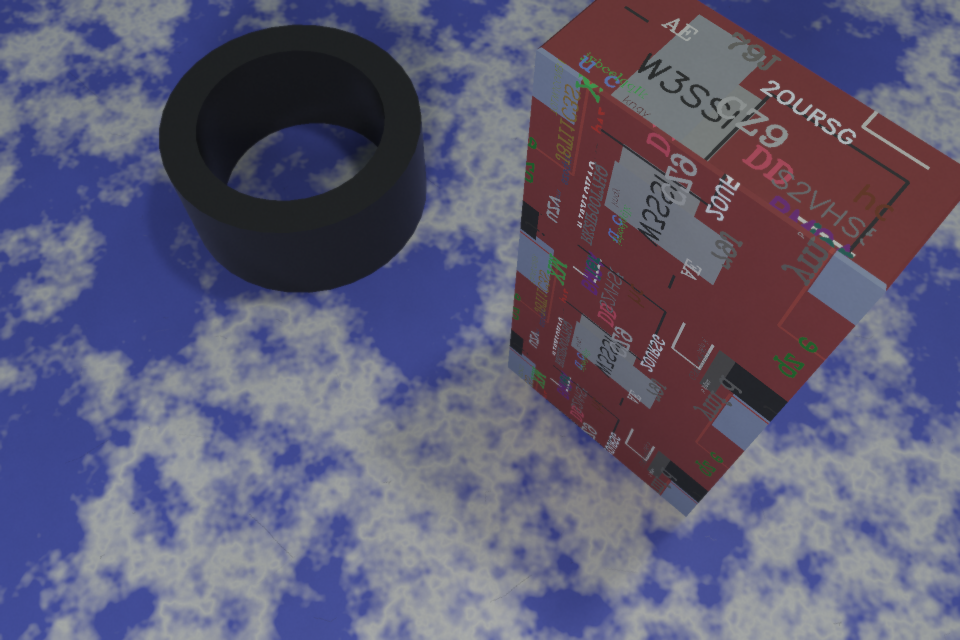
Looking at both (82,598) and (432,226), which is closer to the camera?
(82,598)

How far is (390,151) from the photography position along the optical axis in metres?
0.352

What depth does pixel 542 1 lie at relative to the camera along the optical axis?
453mm

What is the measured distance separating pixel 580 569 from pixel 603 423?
0.179 ft

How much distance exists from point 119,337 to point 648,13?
0.262 meters

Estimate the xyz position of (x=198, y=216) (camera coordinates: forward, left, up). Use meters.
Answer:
(0.347, 0.110, 0.041)

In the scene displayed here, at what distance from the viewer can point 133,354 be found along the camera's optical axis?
1.195 feet

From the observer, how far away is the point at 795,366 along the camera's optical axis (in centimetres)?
21.3

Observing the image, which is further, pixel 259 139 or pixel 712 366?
pixel 259 139

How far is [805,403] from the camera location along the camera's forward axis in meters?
0.357

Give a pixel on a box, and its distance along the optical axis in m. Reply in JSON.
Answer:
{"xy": [700, 232], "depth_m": 0.203}

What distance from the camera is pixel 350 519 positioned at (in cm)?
33.5

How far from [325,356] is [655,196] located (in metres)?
0.195

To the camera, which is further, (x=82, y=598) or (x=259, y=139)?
(x=259, y=139)

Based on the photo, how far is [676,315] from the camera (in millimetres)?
237

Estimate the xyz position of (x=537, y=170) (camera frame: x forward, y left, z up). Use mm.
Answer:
(236, -15, 40)

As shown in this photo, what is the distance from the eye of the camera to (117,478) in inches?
13.43

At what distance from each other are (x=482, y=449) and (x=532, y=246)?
0.353 ft
